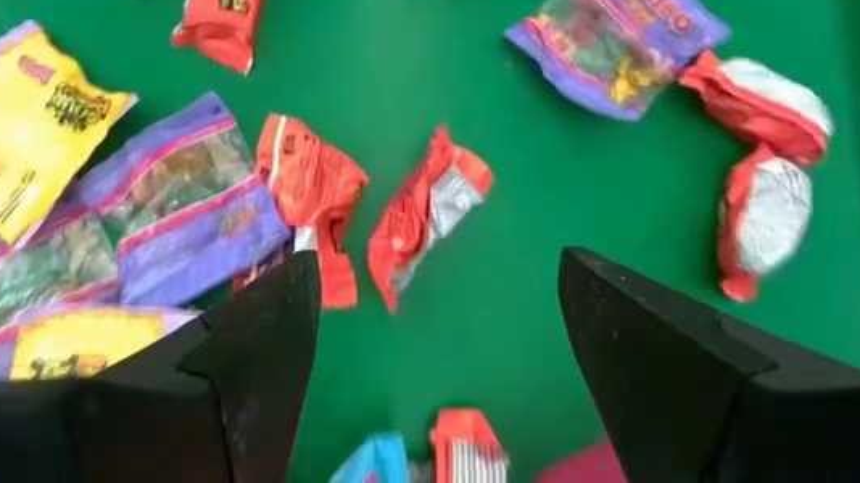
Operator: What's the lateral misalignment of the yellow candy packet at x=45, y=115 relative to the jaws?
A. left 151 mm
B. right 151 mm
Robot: A
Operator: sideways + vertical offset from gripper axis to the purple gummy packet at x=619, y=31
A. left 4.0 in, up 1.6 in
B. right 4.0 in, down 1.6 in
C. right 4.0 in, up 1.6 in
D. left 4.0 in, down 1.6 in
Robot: C
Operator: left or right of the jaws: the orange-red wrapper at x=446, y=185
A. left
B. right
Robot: B
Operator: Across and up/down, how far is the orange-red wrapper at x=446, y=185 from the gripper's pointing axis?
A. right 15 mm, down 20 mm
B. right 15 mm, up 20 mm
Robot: A
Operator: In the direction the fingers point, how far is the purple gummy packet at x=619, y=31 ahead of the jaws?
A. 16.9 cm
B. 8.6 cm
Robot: A
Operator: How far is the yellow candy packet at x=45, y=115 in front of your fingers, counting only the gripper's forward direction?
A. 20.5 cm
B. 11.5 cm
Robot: B
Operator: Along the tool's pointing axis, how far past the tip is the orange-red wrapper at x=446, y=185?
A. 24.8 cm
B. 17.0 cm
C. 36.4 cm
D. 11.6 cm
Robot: D
